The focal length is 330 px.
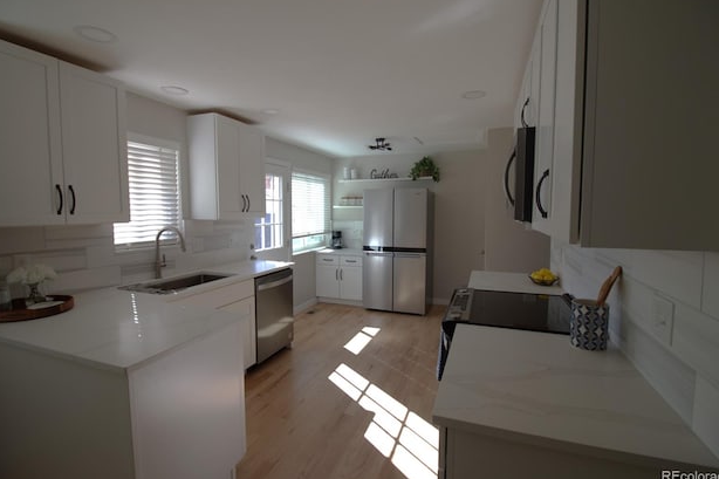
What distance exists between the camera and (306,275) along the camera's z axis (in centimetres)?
489

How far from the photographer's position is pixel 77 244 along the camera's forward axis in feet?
7.17

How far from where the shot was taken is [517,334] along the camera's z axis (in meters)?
1.37

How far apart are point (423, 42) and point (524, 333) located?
1.49 meters

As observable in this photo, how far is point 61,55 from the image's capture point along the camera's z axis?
191cm

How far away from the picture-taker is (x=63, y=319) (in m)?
1.63

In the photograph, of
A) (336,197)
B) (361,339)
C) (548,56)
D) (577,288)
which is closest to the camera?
(548,56)

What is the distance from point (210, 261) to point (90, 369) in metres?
1.99

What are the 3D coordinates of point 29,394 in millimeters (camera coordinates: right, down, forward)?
(-1362, 638, 1399)

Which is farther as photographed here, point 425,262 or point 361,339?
point 425,262

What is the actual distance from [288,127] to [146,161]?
1.38 meters

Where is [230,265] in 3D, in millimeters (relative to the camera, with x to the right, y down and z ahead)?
(-1268, 251, 3285)

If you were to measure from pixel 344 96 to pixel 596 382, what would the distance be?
2318mm

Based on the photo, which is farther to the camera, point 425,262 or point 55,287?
point 425,262

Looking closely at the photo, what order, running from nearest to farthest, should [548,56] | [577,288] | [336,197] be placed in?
[548,56]
[577,288]
[336,197]

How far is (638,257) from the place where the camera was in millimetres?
1035

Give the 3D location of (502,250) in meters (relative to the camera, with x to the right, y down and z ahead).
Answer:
(1.46, 0.11, 3.37)

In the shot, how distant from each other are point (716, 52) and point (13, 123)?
104 inches

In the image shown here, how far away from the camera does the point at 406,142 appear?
436 centimetres

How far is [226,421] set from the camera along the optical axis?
1668mm

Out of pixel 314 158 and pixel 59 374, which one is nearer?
pixel 59 374

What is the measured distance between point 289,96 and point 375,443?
248 centimetres

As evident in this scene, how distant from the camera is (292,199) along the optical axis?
450 cm
